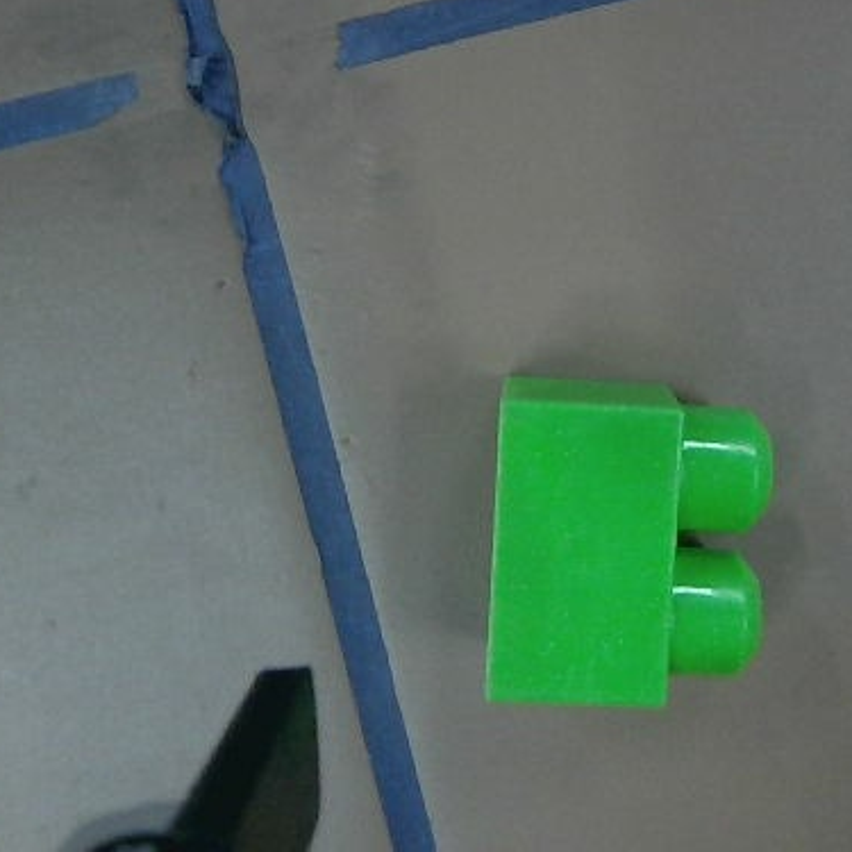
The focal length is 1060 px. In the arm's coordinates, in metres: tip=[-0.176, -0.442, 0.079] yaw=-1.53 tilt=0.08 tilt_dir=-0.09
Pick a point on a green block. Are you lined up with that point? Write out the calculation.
Green block: pixel (607, 607)
Going straight down, the gripper lands at: (611, 581)
Gap right in the image ≈ 0.000 m
Gap up in the image ≈ -0.005 m
Image right, in the arm's axes = (cos(yaw), sin(yaw)) = (cos(-1.53), sin(-1.53)) = (0.041, -0.999)
Image up, in the arm's axes = (-sin(yaw), cos(yaw)) = (0.999, 0.041)
Move = gap right × image right + gap up × image up = 0.000 × (0.041, -0.999) + (-0.005) × (0.999, 0.041) = (-0.005, 0.000) m
New position = tip + move = (-0.176, -0.442) + (-0.005, 0.000) = (-0.181, -0.442) m
Distance to move = √((-0.005)² + 0.000²) = 0.005 m
Lined up (within 0.02 m)? 0.005 < 0.02, so yes
